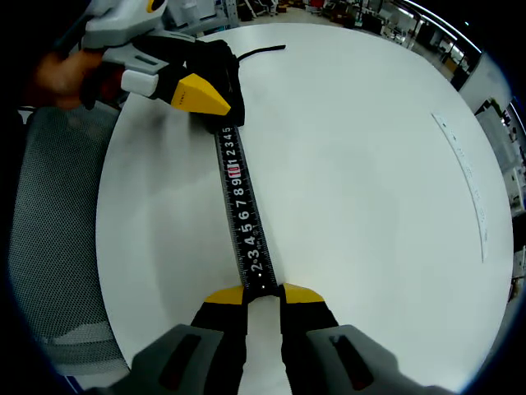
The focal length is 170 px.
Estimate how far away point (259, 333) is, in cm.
11.2
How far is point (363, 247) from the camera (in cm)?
12.7
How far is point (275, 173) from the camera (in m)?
0.150
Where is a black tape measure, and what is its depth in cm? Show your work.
Pixel: (255, 265)
Edge pixels: (227, 216), (257, 209)
Apparent size = √((257 − 227)² + (216 − 209)²) = 31 px
Physical size ≈ 2.2 cm
Distance from the camera = focal length × physical size / apparent size = 170 × 2.2 / 31 = 12.1 cm
